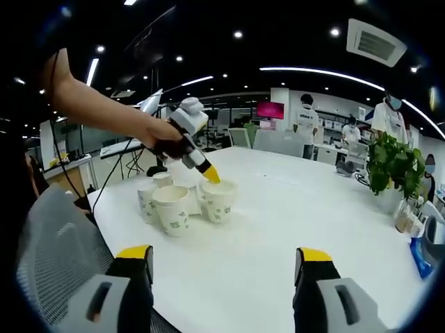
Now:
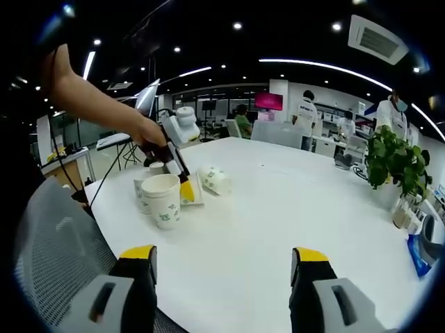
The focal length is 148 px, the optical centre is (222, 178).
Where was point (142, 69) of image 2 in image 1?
[145, 77]
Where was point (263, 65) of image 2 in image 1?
[264, 73]
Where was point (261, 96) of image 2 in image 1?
[262, 105]
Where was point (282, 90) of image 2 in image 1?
[283, 98]
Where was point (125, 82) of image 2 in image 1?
[128, 90]
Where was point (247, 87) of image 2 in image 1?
[249, 96]
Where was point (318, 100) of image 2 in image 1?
[319, 108]
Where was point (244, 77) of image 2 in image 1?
[245, 86]
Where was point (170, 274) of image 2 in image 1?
[175, 283]
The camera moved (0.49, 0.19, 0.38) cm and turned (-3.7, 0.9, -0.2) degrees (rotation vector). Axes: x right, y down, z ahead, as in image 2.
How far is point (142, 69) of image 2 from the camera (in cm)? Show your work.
Same point in image 1: (145, 77)
Lens distortion: too large to triangulate
Estimated depth ≈ 305.0 cm
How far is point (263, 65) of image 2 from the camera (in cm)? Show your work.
Same point in image 1: (264, 73)
Lens distortion: too large to triangulate
Estimated depth ≈ 327.2 cm
